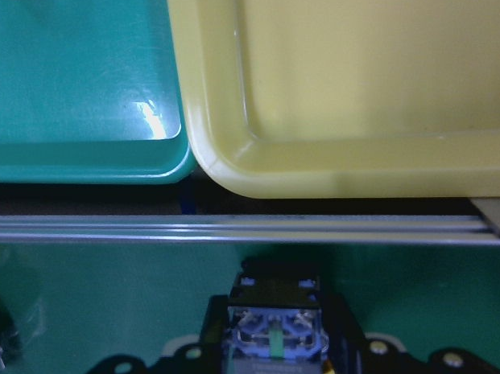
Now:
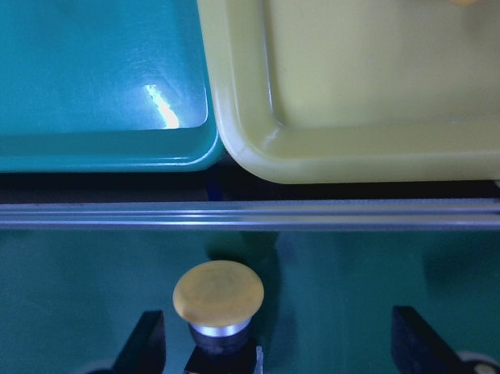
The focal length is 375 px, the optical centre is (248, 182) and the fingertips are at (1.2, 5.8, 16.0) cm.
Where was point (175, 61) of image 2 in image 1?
[149, 71]
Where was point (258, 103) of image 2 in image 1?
[232, 115]
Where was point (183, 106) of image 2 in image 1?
[156, 117]
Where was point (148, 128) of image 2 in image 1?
[121, 139]
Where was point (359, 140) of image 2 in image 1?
[334, 154]
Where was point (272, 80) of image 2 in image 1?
[247, 92]
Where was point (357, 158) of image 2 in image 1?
[330, 173]
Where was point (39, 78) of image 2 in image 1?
[10, 85]
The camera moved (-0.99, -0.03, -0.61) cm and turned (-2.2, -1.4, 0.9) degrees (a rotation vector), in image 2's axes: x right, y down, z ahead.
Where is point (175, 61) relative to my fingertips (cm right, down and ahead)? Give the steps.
Same point in image 1: (149, 71)
Lens distortion: small
With the camera's turn undone = (149, 71) rotated by (2.2, 1.4, -0.9) degrees = (156, 57)
Shift in x = 156 - 175 = -19 px
Pixels from centre = 156 - 248 = -92 px
Depth = (focal length * move right - pixels from centre * move ahead) / shift = (375 * (-0.99) - (-92) * (-0.61)) / (-19) = (-371.25 - 56.12) / (-19) = -427.37 / (-19) = 22.5 cm
Right of the camera = (x - centre x) * depth / focal length = (175 - 248) * 22.5 / 375 = -4.4 cm
Down from the camera = (y - centre y) * depth / focal length = (61 - 182) * 22.5 / 375 = -7.3 cm
Offset = (right, down, depth) - fingertips = (-4.4, -7.3, 22.5) - (1.2, 5.8, 16.0) = (-5.6, -13.1, 6.5) cm
Between the fingers? no
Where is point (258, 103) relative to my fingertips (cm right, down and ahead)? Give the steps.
Same point in image 1: (232, 115)
Lens distortion: small
With the camera's turn undone = (232, 115) rotated by (2.2, 1.4, -0.9) degrees = (240, 100)
Shift in x = 240 - 258 = -18 px
Pixels from centre = 240 - 248 = -8 px
Depth = (focal length * move right - pixels from centre * move ahead) / shift = (375 * (-0.99) - (-8) * (-0.61)) / (-18) = (-371.25 - 4.88) / (-18) = -376.13 / (-18) = 20.9 cm
Right of the camera = (x - centre x) * depth / focal length = (258 - 248) * 20.9 / 375 = 0.6 cm
Down from the camera = (y - centre y) * depth / focal length = (103 - 182) * 20.9 / 375 = -4.4 cm
Offset = (right, down, depth) - fingertips = (0.6, -4.4, 20.9) - (1.2, 5.8, 16.0) = (-0.6, -10.2, 4.9) cm
Between the fingers? no
